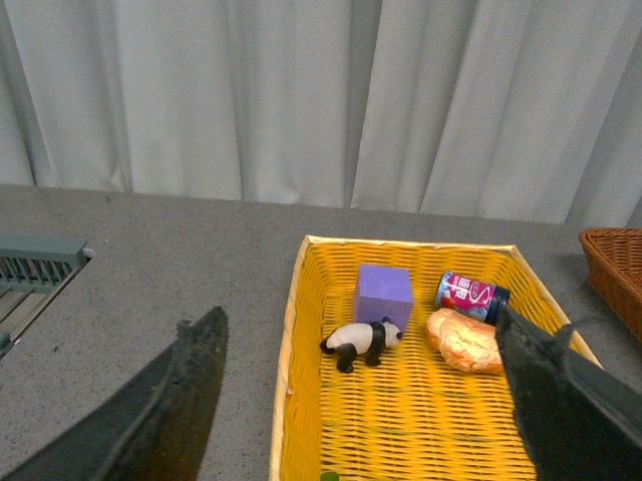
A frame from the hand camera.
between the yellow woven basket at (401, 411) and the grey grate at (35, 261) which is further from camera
grey grate

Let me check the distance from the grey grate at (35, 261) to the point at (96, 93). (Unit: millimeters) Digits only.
287

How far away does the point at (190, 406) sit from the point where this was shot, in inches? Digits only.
3.0

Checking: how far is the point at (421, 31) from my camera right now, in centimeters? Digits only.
56.6

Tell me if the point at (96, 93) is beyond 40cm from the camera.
Yes

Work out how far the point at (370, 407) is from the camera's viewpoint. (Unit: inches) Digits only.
15.4

